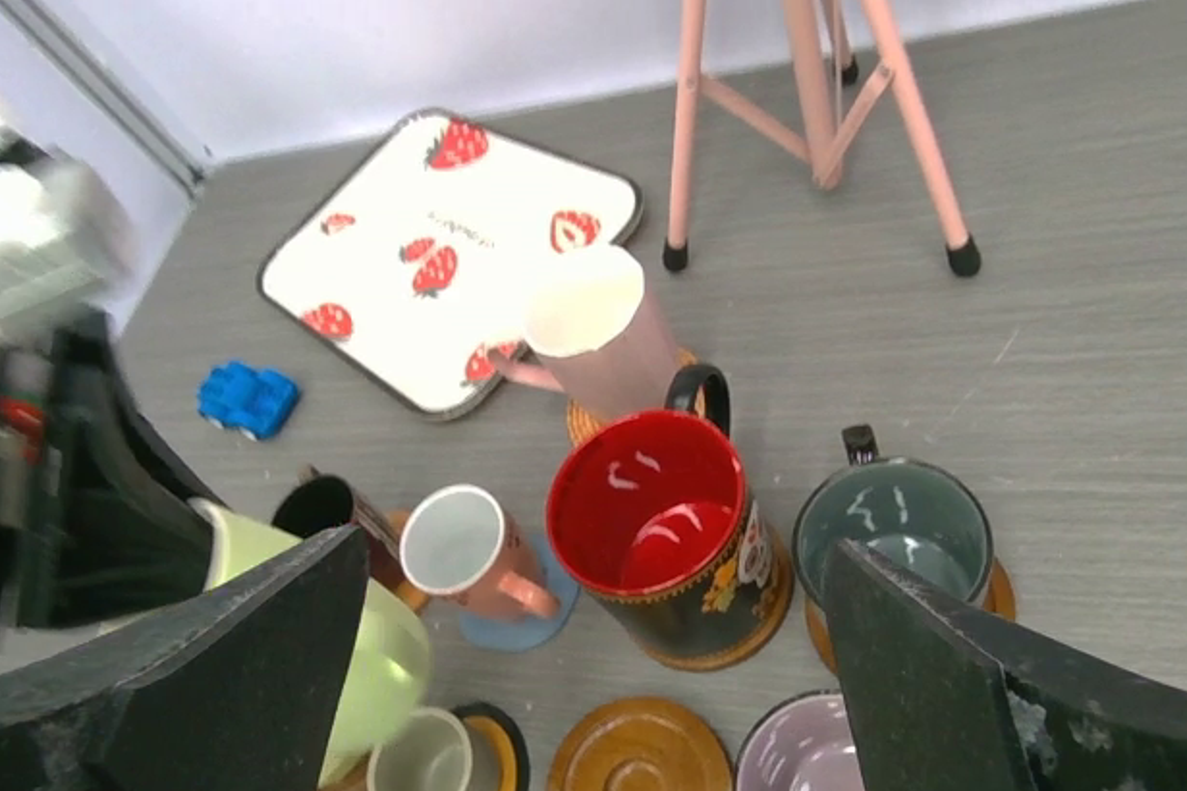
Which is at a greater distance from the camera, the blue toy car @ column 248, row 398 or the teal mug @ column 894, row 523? blue toy car
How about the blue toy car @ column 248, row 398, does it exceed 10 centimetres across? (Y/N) N
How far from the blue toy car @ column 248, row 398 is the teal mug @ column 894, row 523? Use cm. 54.9
